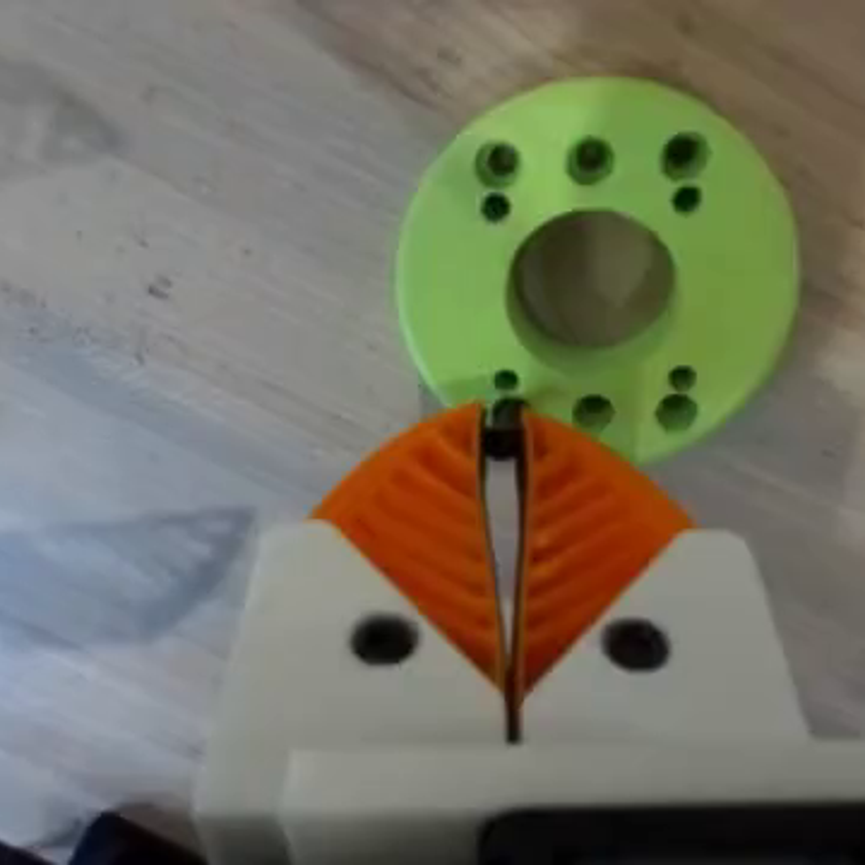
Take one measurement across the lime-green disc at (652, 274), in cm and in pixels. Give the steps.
Physical size ~ 8.6 cm
Opposite edges: (415, 201), (791, 317)
Apparent size = sqrt((791 - 415)**2 + (317 - 201)**2) = 393 px
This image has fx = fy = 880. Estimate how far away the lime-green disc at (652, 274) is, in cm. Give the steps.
Distance from the camera = focal length * physical size / apparent size = 880 * 8.6 / 393 = 19.3 cm
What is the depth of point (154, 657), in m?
0.286
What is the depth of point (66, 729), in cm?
30.7
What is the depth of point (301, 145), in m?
0.210
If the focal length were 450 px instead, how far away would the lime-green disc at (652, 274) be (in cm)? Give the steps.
Distance from the camera = focal length * physical size / apparent size = 450 * 8.6 / 393 = 9.8 cm
